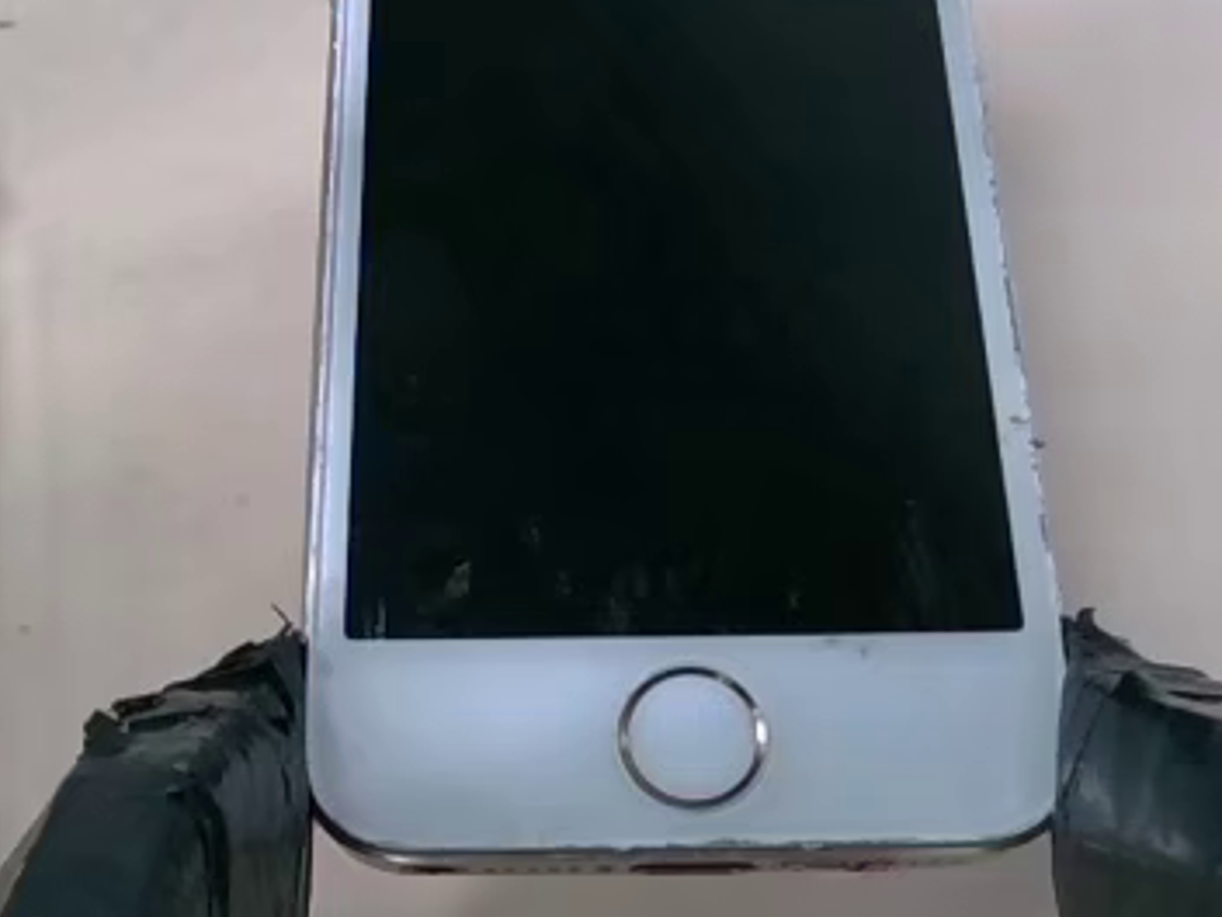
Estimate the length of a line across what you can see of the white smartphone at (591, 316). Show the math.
Physical size ≈ 5.2 cm
Endpoints: (324, 316), (1011, 316)
Size in the image = 1011 − 324 = 687 px
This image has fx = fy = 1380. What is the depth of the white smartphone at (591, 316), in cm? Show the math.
Depth = focal length × physical size ÷ size in the image = 1380 × 5.2 ÷ 687 = 10.4 cm
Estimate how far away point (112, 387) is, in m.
0.165
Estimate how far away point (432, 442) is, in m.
0.100
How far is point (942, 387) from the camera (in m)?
0.101
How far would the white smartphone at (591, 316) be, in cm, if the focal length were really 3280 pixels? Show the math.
Depth = focal length × physical size ÷ size in the image = 3280 × 5.2 ÷ 687 = 24.8 cm
